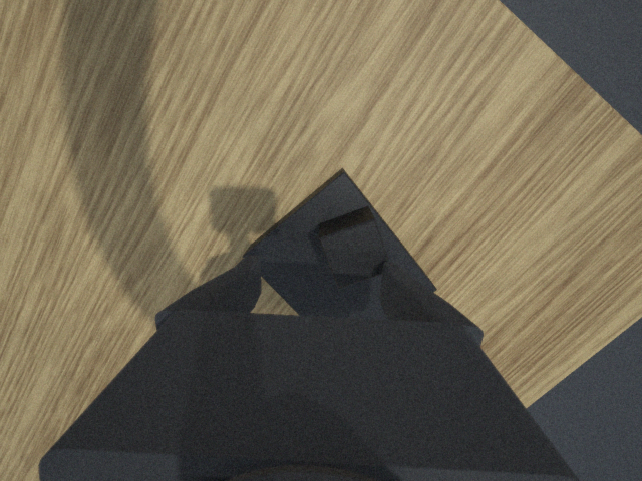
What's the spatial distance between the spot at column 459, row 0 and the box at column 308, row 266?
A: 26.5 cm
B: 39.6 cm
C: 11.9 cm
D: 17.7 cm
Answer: D
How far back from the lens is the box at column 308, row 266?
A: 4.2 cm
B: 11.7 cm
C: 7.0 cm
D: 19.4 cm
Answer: D
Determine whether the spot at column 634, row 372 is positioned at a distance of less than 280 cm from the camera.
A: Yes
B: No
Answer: A
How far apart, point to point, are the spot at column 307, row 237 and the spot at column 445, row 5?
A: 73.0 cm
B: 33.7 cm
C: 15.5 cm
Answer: C
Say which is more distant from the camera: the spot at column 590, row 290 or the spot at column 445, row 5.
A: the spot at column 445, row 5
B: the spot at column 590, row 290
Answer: B
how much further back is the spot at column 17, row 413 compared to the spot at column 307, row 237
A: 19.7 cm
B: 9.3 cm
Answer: B
